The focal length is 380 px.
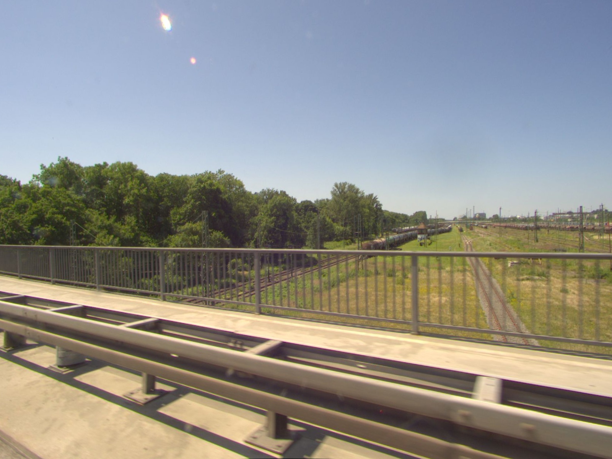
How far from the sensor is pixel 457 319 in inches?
1488

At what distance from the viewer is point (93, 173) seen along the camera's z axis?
246ft

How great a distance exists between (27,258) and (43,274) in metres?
1.19

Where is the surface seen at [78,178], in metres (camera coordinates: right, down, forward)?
(-45.59, -9.87, 73.08)

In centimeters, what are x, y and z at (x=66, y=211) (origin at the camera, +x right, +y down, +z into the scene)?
(-3931, -282, 5961)

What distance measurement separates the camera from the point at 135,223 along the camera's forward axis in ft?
218

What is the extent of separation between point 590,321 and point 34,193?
75.3 metres

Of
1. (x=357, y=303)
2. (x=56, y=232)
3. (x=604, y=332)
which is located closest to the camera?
(x=604, y=332)

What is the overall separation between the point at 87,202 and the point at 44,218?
63.1ft

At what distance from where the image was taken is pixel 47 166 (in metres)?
74.9

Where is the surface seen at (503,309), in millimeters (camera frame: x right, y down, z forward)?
(22902, 8917, 44698)

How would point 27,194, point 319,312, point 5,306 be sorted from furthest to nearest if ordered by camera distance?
point 27,194 > point 319,312 > point 5,306

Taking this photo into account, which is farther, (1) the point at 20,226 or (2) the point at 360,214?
(2) the point at 360,214

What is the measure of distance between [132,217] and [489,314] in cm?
6490

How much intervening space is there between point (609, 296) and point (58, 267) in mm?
60870

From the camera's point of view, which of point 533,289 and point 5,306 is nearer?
point 5,306

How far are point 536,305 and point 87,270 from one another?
161ft

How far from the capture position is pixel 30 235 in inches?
2089

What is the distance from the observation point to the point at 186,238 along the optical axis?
6201 centimetres

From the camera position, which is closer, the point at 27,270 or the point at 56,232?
the point at 27,270

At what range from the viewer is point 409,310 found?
42384 mm

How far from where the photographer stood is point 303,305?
43.9m

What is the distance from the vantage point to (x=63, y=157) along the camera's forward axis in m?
71.4
